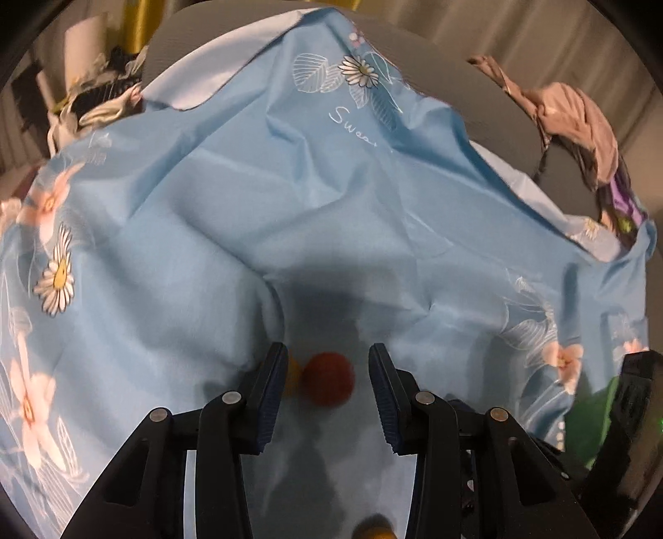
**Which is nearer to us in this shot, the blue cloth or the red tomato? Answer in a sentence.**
Of the red tomato and the blue cloth, the one nearer the lens is the red tomato.

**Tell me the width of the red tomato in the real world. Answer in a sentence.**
The red tomato is roughly 3.0 cm across.

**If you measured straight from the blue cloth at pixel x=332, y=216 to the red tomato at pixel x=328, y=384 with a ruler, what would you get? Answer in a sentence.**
Measured point to point, the blue cloth and the red tomato are 11.7 cm apart.

